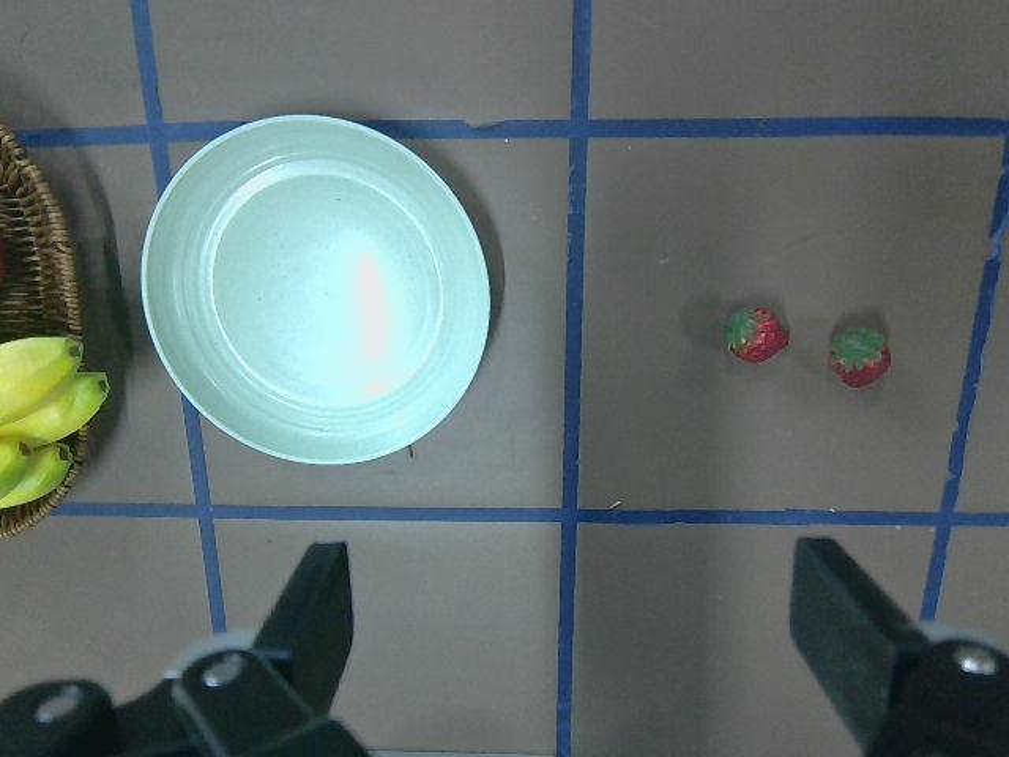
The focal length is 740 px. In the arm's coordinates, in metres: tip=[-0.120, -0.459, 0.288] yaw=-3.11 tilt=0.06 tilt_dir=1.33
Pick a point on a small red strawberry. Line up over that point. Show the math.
Small red strawberry: pixel (754, 331)
Spot straight below the gripper: (555, 314)
Error right in the image ≈ 0.111 m
Error up in the image ≈ -0.007 m
Image right, in the arm's axes = (cos(yaw), sin(yaw)) = (cos(-3.11), sin(-3.11)) = (-1.000, -0.032)
Image up, in the arm's axes = (-sin(yaw), cos(yaw)) = (0.032, -1.000)
Move = error right × image right + error up × image up = 0.111 × (-1.000, -0.032) + (-0.007) × (0.032, -1.000) = (-0.111, 0.003) m
Goal = tip + move = (-0.120, -0.459) + (-0.111, 0.003) = (-0.231, -0.456) m
Distance to move = √((-0.111)² + 0.003²) = 0.111 m
Lined up to begin with (within 0.02 m)? 0.111 ≥ 0.02, so no
